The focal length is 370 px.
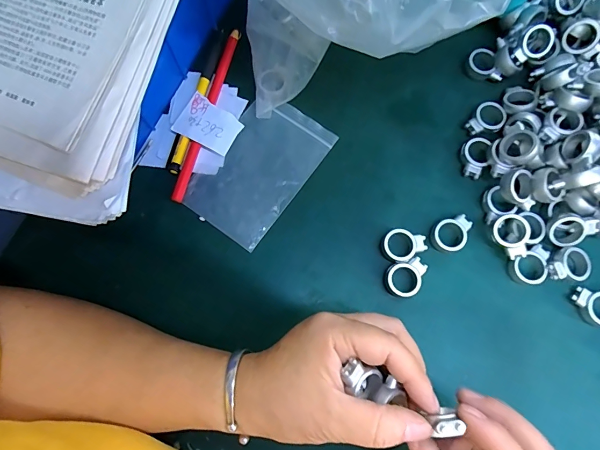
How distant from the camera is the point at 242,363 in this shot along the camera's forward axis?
22.4 cm

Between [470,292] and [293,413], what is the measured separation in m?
0.173

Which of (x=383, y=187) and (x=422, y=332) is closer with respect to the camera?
(x=422, y=332)

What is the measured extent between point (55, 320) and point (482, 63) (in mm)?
388

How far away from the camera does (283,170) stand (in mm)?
313

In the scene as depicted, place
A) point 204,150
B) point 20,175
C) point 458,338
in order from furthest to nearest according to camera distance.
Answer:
point 204,150 > point 458,338 > point 20,175

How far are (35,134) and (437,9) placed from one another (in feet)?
0.825

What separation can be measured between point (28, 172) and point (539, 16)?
0.409m

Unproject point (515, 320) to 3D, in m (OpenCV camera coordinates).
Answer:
(0.166, 0.073, 0.289)

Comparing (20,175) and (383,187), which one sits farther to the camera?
(383,187)

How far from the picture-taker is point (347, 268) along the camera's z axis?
0.299m

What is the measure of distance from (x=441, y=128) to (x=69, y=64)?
283mm

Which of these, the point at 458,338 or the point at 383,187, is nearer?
the point at 458,338

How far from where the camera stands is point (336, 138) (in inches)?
12.71

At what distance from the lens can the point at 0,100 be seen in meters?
0.216

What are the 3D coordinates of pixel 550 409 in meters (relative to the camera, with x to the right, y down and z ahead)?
(0.184, 0.135, 0.277)

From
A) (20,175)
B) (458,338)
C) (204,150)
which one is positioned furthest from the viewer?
(204,150)

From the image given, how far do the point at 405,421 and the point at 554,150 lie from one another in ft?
0.790

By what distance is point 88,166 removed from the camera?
0.649 ft

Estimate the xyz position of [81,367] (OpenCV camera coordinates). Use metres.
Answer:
(-0.130, 0.085, 0.217)

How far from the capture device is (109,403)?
8.60 inches

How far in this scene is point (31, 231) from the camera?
30.0 cm

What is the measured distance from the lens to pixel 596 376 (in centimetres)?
28.5
